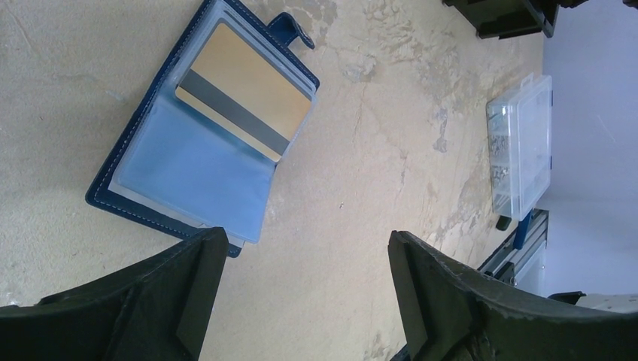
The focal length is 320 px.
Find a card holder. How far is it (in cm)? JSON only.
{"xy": [195, 165], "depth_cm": 20.9}
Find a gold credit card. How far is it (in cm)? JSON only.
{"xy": [244, 102], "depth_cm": 21.7}
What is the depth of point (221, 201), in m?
0.23
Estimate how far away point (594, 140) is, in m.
0.61
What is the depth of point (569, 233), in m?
0.71
